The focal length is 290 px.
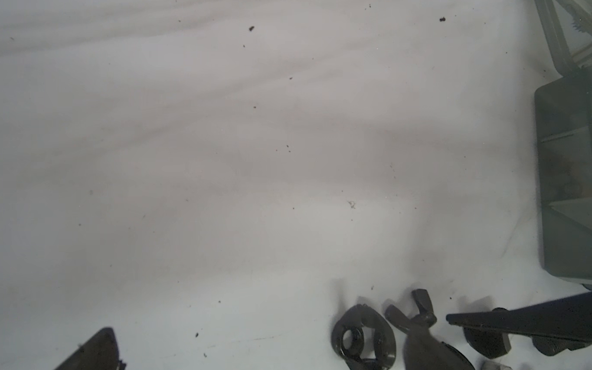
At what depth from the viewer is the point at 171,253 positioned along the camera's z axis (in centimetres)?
13.9

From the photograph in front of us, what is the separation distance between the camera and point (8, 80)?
11.5 centimetres

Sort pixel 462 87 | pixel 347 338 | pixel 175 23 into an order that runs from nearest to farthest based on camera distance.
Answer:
pixel 175 23, pixel 347 338, pixel 462 87

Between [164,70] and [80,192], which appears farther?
[164,70]

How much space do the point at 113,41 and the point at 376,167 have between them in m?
0.179

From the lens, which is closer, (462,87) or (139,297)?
(139,297)

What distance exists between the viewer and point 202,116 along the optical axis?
15.8cm

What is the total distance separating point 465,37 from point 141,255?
0.342 metres

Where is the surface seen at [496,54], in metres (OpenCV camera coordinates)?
(0.208, -0.129, 0.332)

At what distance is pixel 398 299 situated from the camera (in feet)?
0.684

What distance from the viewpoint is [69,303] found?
0.115m

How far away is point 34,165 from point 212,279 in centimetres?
9.5

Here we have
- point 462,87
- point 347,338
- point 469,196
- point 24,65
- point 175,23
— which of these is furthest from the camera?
point 462,87

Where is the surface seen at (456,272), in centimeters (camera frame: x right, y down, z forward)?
(12.1, 6.3, 24.2)

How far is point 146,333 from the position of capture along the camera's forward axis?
0.128 m

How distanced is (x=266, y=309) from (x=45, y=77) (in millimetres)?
154

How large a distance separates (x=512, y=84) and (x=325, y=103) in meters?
0.252

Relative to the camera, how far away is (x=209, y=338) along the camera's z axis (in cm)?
14.2

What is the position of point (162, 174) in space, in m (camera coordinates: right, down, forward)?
(-0.069, -0.005, 0.143)

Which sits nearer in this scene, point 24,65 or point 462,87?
point 24,65

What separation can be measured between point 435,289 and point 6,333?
24.8 centimetres

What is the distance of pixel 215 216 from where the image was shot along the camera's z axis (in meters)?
0.153

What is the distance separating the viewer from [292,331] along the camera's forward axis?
16.6 centimetres
